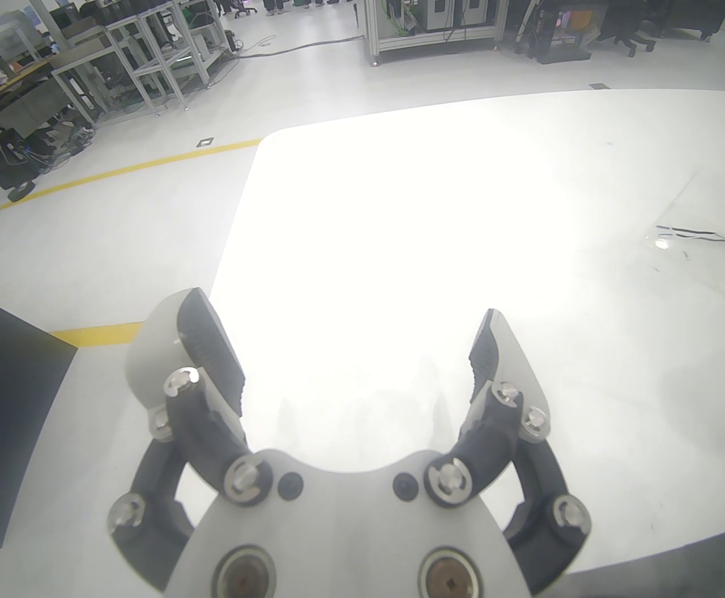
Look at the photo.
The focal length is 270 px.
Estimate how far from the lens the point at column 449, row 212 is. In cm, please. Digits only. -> 31
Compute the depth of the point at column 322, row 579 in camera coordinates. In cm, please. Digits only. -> 4
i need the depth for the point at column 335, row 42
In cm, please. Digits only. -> 311
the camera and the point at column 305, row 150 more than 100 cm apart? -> No.
